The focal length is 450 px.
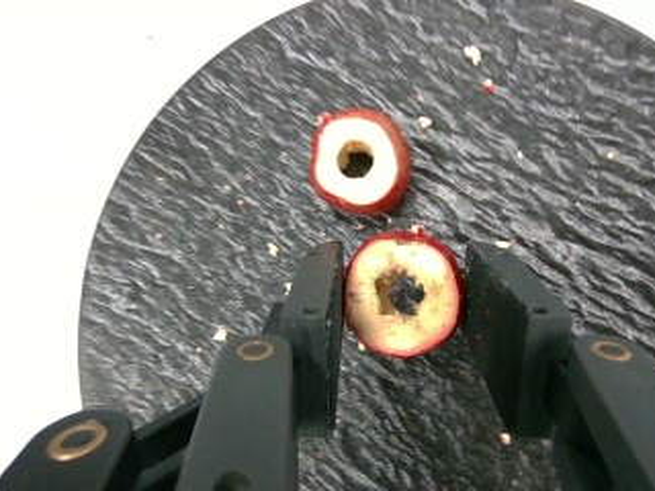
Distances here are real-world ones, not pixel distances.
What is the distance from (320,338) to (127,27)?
182 mm

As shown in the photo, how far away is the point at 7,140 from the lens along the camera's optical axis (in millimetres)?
211

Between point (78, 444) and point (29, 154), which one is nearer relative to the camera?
point (78, 444)

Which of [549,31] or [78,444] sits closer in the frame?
[78,444]

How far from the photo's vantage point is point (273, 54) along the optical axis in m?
0.15

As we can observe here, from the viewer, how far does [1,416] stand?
0.19 metres

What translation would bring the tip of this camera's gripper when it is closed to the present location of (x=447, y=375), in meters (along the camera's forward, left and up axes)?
(0.018, -0.017, -0.032)

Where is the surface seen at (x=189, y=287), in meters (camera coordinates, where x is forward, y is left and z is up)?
(0.156, 0.047, -0.014)

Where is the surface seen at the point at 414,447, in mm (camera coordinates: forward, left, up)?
(130, -26, -60)

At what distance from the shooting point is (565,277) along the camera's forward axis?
0.12m

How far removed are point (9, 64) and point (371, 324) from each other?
0.22 m

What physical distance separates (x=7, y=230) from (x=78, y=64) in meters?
0.08

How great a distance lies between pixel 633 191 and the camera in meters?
0.11

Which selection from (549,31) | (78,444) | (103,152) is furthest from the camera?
(103,152)

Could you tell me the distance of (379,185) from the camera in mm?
122

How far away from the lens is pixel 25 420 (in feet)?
0.62

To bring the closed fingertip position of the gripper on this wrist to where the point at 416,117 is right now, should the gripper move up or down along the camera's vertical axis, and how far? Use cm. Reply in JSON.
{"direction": "up", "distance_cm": 4.6}

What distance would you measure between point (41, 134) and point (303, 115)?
13.0 cm

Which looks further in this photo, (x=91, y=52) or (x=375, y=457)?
(x=91, y=52)

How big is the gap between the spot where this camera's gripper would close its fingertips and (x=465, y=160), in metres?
0.04

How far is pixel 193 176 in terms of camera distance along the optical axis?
156mm

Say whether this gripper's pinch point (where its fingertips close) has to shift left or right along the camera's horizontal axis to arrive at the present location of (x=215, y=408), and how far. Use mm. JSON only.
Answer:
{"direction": "left", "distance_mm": 32}

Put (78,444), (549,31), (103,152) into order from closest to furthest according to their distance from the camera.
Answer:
(78,444), (549,31), (103,152)

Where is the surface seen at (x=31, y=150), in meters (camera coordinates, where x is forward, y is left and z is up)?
(0.205, 0.129, 0.042)

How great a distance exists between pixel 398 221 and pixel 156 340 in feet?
0.30

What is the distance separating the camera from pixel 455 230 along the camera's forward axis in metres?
0.13

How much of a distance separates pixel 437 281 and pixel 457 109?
0.204 ft
